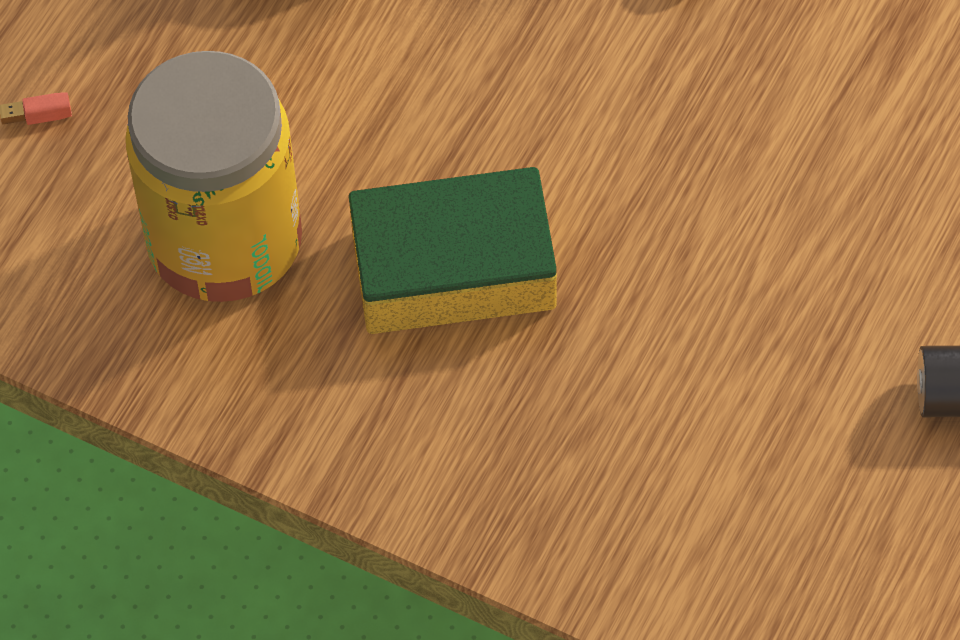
[request] For this image, determine the depth of the sponge at x=453, y=250.
(1) 1.61 m
(2) 0.99 m
[reply] (1) 1.61 m
[request] depth from camera for the plug at x=37, y=109
(1) 1.68 m
(2) 3.47 m
[reply] (1) 1.68 m
[request] Length of the straight line joining the plug at x=37, y=109 and the sponge at x=453, y=250?
(1) 0.88 m
(2) 0.45 m
(3) 0.23 m
(4) 0.12 m
[reply] (3) 0.23 m
[request] From the viewpoint of this shot, is point x=408, y=241 under 2.5 m away?
(1) No
(2) Yes
[reply] (2) Yes
[request] Between the jar at x=214, y=176 and point x=157, y=326, how far is it?
(1) 0.12 m
(2) 0.18 m
[reply] (1) 0.12 m
[request] What's the range from the camera to the jar at x=214, y=176?
(1) 1.55 m
(2) 0.97 m
(3) 0.61 m
(4) 0.38 m
[reply] (1) 1.55 m
[request] From the camera, how far is point x=436, y=301?
(1) 0.80 m
(2) 1.61 m
(3) 3.24 m
(4) 6.52 m
[reply] (2) 1.61 m
